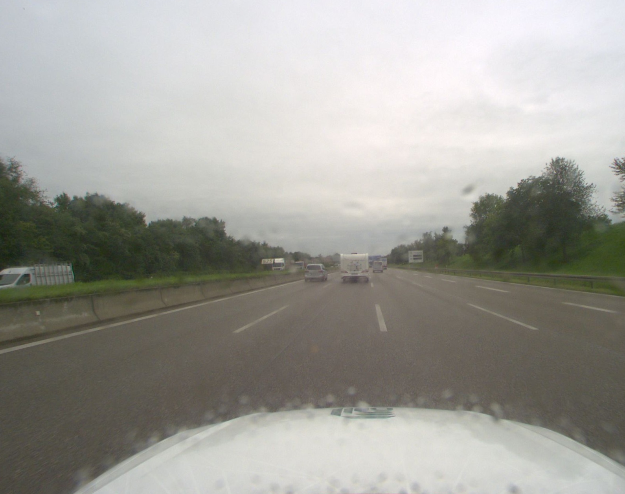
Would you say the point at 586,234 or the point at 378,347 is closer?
the point at 378,347

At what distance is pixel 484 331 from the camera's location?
8.00 m

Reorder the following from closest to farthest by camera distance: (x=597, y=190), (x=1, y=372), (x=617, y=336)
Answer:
1. (x=1, y=372)
2. (x=617, y=336)
3. (x=597, y=190)

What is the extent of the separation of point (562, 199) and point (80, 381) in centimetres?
4942

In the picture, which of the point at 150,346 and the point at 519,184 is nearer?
the point at 150,346

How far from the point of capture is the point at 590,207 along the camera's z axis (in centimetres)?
4257

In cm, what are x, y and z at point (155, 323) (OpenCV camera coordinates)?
(-409, 204, 1068)

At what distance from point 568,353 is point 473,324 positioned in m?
3.24

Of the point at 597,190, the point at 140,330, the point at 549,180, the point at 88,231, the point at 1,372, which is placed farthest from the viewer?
the point at 88,231

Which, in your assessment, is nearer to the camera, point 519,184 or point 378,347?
point 378,347

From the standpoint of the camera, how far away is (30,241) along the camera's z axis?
4663cm

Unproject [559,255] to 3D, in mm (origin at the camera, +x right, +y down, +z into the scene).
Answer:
(33202, 1071, 47496)

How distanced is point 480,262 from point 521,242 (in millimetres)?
24004

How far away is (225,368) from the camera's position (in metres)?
5.79

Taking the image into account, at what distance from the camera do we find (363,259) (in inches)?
1245

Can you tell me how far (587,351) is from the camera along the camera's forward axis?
5.87 m

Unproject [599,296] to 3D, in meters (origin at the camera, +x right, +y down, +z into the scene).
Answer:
(12.54, 2.11, 15.16)

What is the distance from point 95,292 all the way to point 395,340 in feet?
29.3

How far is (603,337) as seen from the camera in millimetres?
6984

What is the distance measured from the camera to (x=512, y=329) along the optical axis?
8.21 meters

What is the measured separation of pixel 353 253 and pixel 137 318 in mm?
21925

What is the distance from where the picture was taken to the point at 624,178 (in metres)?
32.7

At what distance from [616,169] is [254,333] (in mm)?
39780
